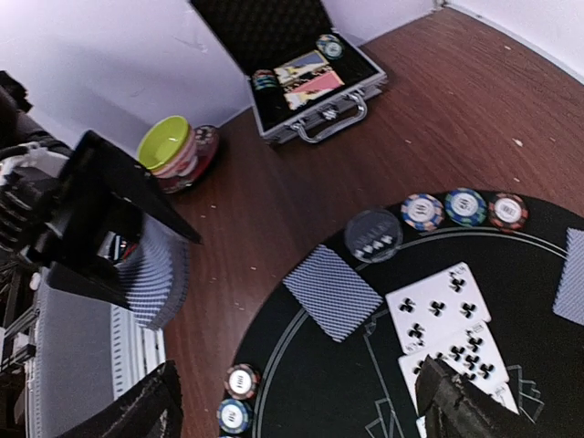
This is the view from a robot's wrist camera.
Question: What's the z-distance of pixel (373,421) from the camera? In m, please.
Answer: approximately 0.230 m

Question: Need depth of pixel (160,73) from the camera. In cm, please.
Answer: approximately 52.4 cm

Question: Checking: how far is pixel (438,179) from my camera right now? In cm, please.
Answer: approximately 32.3 cm

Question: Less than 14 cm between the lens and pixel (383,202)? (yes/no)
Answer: no

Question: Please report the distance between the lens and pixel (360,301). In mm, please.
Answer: approximately 294 mm

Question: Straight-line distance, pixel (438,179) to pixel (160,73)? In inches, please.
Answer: approximately 20.8 in

